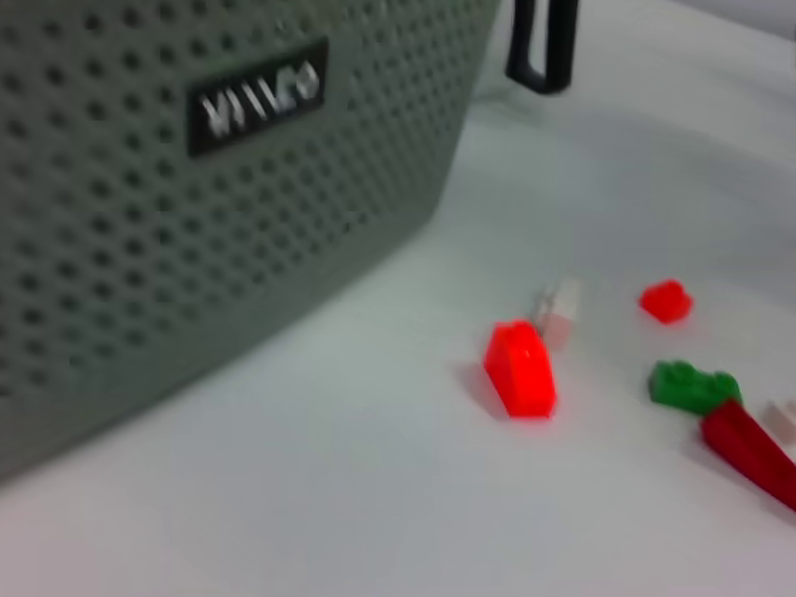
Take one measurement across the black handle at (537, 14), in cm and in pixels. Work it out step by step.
Real size ≈ 3.9 cm
Edges: (515, 13), (577, 18)
Size in pixels = √((577 − 515)² + (18 − 13)²) = 62 px
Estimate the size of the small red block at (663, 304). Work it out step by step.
Real size ≈ 1.8 cm
Edges: (650, 314), (685, 289)
Size in pixels = √((685 − 650)² + (314 − 289)²) = 43 px
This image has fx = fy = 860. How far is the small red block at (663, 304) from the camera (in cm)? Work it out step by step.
Depth = focal length × real size / size in pixels = 860 × 1.8 / 43 = 36.0 cm
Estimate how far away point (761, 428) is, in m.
0.313
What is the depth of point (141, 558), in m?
0.243
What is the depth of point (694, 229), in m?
0.463
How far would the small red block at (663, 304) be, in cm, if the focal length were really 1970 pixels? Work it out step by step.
Depth = focal length × real size / size in pixels = 1970 × 1.8 / 43 = 82.5 cm
